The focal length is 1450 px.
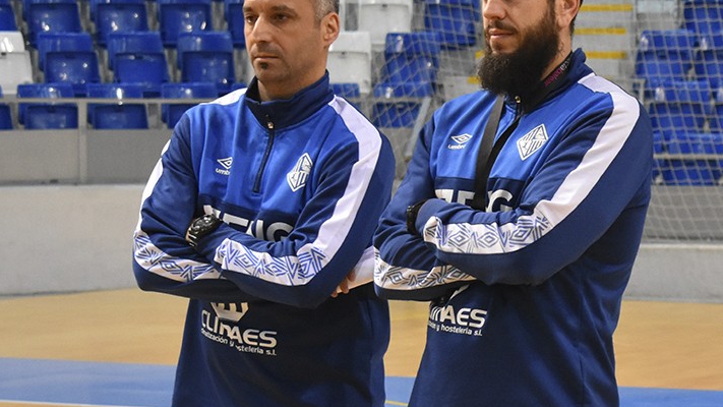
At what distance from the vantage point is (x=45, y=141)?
12.2m

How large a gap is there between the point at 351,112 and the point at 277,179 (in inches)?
11.7

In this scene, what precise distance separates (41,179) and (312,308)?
30.3ft

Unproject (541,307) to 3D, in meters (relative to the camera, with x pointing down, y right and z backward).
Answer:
(0.22, 0.37, -3.02)

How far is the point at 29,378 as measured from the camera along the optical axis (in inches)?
335

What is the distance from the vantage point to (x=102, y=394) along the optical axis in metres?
7.98

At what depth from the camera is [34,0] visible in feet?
48.4

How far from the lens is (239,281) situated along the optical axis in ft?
11.3

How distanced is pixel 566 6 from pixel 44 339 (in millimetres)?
7447

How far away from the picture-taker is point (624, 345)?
9752 mm

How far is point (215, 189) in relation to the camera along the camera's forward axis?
3668 millimetres

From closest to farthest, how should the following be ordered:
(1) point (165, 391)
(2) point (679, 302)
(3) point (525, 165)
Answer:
(3) point (525, 165)
(1) point (165, 391)
(2) point (679, 302)

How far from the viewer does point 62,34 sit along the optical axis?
46.7 ft

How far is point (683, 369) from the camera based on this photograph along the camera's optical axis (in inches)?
348

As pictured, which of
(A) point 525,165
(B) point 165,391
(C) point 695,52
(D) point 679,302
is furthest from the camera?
(C) point 695,52

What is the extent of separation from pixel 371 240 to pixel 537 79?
0.65m

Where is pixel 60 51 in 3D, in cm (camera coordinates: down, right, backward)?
(-148, -292, -1415)

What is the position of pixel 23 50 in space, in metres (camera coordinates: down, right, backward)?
(-1.48, -3.25, -14.06)

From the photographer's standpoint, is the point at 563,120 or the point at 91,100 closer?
the point at 563,120

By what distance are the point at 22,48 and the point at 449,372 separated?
1169cm

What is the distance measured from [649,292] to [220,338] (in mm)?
9128

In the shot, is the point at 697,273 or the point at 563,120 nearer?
the point at 563,120

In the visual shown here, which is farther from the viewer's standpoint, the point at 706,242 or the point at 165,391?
the point at 706,242
